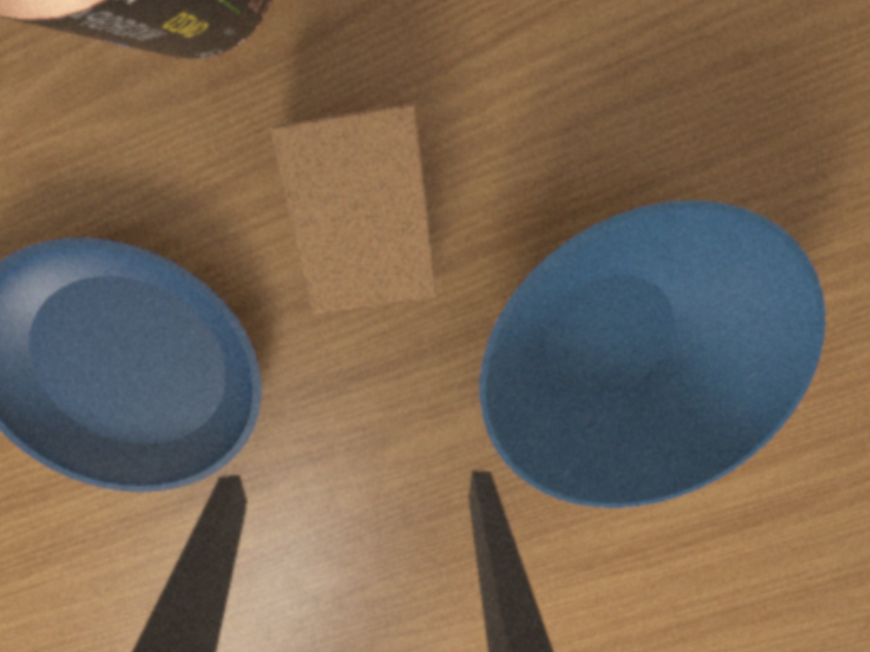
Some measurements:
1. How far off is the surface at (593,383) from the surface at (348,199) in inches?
6.2
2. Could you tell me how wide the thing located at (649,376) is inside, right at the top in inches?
5.5
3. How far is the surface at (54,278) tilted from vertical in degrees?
59
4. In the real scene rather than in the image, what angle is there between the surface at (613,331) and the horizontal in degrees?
0
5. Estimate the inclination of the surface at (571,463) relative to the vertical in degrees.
41
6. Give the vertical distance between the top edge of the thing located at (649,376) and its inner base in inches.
1.6
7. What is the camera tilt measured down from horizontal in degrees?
66
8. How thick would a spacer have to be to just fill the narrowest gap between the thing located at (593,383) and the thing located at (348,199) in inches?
1.1
